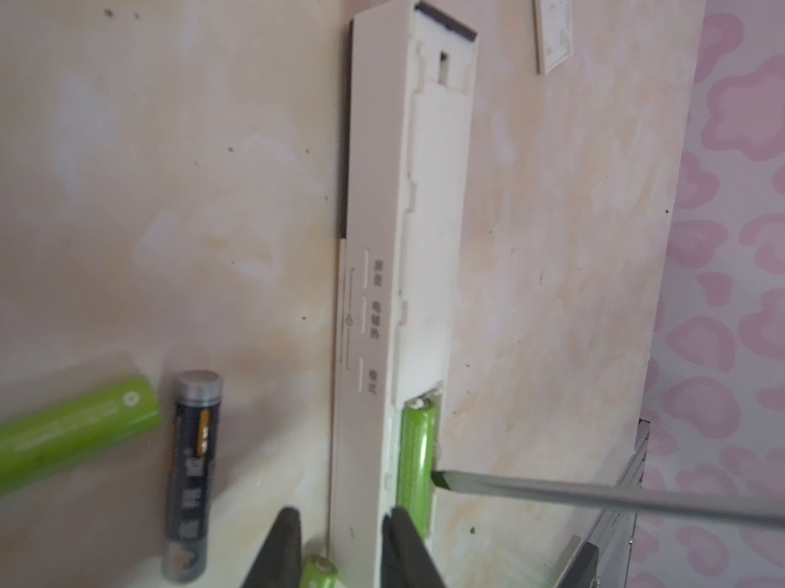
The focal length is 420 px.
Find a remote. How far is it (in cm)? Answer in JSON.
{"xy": [396, 233], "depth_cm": 10.1}
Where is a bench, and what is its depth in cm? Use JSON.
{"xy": [18, 180], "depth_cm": 6.8}
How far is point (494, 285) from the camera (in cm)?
18.6
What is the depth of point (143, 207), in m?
0.08
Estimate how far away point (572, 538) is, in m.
0.36
